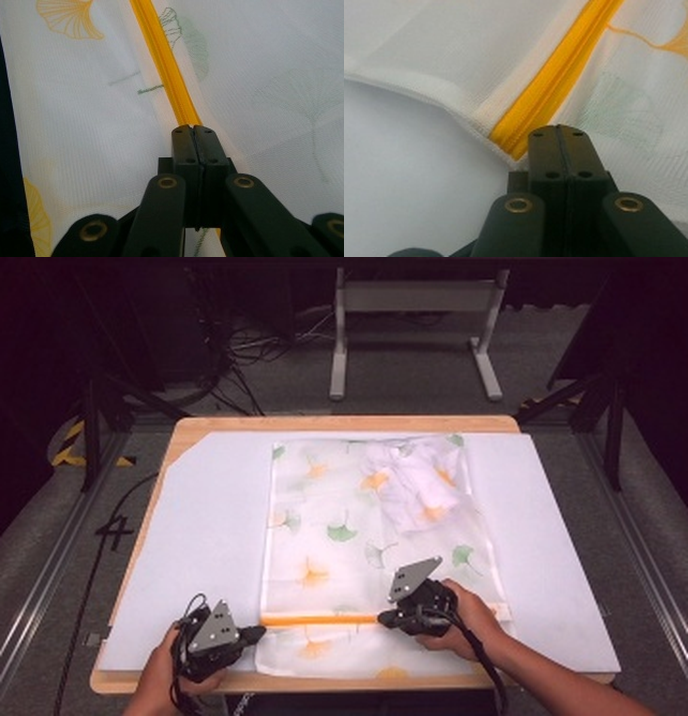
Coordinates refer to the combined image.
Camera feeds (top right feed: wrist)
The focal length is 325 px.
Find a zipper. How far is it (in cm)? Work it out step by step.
Position in the image: (569, 59)
Endpoints: (550, 55), (579, 77)
Span in pixels = √((579 − 550)² + (77 − 55)²) = 36 px
Actual span ≈ 1.4 cm
Depth = focal length × actual span / span in pixels = 325 × 1.4 / 36 = 12.6 cm
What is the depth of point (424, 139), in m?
0.12
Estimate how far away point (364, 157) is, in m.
0.12
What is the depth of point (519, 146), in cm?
10.4
